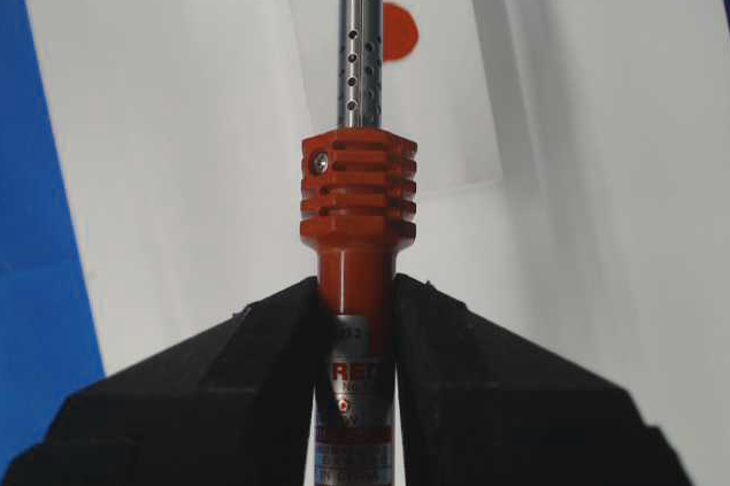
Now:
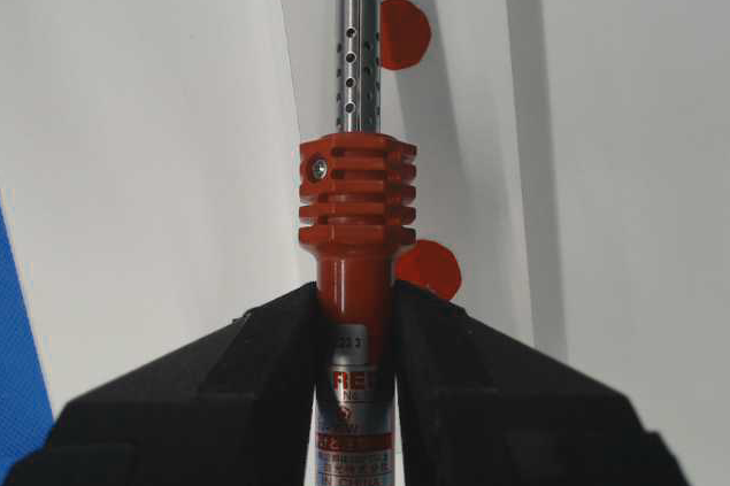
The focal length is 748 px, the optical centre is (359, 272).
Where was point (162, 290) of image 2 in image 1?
[168, 96]
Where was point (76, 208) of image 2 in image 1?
[96, 30]
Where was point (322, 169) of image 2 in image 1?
moved
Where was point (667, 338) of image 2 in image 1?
[616, 113]
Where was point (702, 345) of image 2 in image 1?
[650, 118]
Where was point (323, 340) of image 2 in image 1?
moved
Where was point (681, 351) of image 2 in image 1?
[631, 125]
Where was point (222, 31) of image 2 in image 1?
out of view
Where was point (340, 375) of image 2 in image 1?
moved
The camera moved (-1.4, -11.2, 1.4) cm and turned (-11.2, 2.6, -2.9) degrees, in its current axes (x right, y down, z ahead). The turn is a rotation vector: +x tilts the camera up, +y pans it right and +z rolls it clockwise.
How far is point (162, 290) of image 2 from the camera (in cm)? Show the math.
Match in image 1: (168, 96)
Lens distortion: small
With the camera's turn undone = (168, 96) rotated by (11.2, -2.6, 2.9) degrees = (130, -83)
Shift in y = -83 - 290 = -373 px
Pixels from centre = -83 - 272 = -355 px
Depth = (focal length · move down - pixels from centre · move ahead) / shift = (748 · (-11.2) - (-355) · 1.4) / (-373) = (-8377.6 - (-497)) / (-373) = -7880.6 / (-373) = 21.1 cm
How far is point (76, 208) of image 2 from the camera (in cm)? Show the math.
Match in image 1: (96, 30)
Lens distortion: small
With the camera's turn undone = (96, 30) rotated by (11.2, -2.6, 2.9) degrees = (49, -167)
Shift in y = -167 - 208 = -375 px
Pixels from centre = -167 - 272 = -439 px
Depth = (focal length · move down - pixels from centre · move ahead) / shift = (748 · (-11.2) - (-439) · 1.4) / (-375) = (-8377.6 - (-614.6)) / (-375) = -7763 / (-375) = 20.7 cm
